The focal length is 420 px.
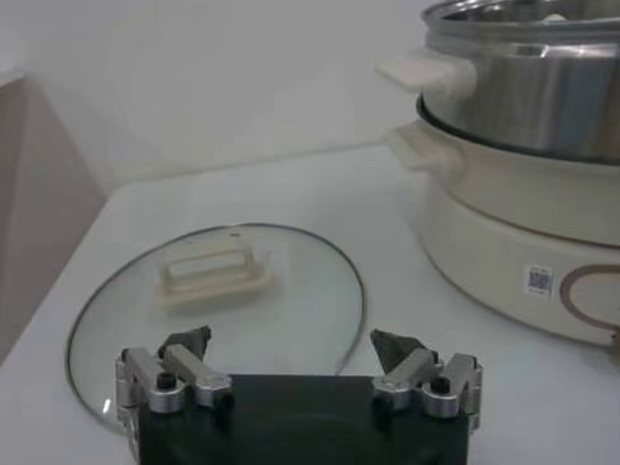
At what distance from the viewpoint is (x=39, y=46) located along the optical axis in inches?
21.70

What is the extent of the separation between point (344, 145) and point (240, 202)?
214mm

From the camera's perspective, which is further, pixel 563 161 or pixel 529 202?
pixel 529 202

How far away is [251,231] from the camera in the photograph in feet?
1.628

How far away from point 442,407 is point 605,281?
0.658 ft

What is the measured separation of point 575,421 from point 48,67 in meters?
0.714

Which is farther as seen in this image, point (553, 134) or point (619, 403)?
point (619, 403)

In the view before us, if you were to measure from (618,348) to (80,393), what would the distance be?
39.4 centimetres

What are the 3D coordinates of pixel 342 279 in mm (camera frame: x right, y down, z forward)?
(31, 46, 407)

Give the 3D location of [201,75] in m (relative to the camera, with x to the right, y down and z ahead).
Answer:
(-0.161, -0.231, 0.600)

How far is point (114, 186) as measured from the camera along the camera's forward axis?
2.200 feet

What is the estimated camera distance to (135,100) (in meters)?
0.606

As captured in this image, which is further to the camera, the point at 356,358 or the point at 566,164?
the point at 356,358

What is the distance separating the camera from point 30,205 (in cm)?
67.0

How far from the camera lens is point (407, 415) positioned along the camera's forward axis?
14.4 cm

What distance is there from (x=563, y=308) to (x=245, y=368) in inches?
9.35

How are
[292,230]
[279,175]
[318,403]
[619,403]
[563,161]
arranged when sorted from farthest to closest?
[279,175] → [292,230] → [619,403] → [563,161] → [318,403]

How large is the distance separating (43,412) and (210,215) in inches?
11.76

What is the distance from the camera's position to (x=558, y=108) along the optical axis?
242 millimetres

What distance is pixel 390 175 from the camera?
58.5 cm

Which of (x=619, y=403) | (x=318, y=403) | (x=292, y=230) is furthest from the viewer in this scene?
(x=292, y=230)

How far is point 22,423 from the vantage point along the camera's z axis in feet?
0.987

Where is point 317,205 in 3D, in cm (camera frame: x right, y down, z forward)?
(0.8, -3.5, 53.8)
